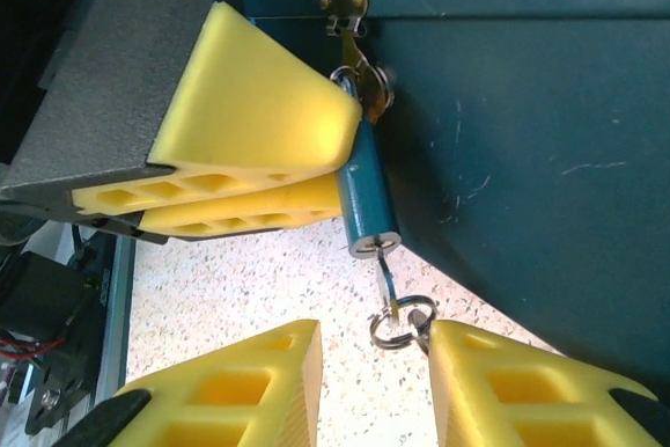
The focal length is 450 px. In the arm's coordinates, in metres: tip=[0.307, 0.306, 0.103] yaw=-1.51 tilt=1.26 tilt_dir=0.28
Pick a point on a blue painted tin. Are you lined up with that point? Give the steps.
Blue painted tin: at (552, 65)
Where the gripper would land if lowered vertically: (532, 432)
Gap right in the picture: about 0.051 m
Gap up in the picture: about 0.018 m
Picture right, in the arm's axes = (cos(yaw), sin(yaw)) = (cos(-1.51), sin(-1.51)) = (0.061, -0.998)
Picture up, in the arm's axes = (-sin(yaw), cos(yaw)) = (0.998, 0.061)
Move = gap right * picture right + gap up * picture up = 0.051 * (0.061, -0.998) + 0.018 * (0.998, 0.061) = (0.021, -0.050) m
Target = tip + move = (0.307, 0.306) + (0.021, -0.050) = (0.328, 0.256) m
Length of the move = sqrt(0.021^2 + (-0.050)^2) = 0.054 m
Lined up (within 0.02 m)? 0.054 >= 0.02, so no
